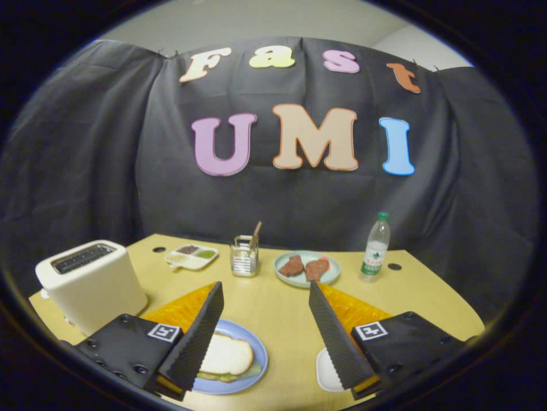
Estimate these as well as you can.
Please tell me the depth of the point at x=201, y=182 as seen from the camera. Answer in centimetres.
83.5 cm
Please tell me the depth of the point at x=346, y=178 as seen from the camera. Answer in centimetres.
75.5 cm
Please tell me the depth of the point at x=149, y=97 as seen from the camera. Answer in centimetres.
74.8 cm
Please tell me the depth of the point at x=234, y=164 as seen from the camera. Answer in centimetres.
81.0 cm
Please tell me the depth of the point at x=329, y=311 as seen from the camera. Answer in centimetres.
9.4 cm
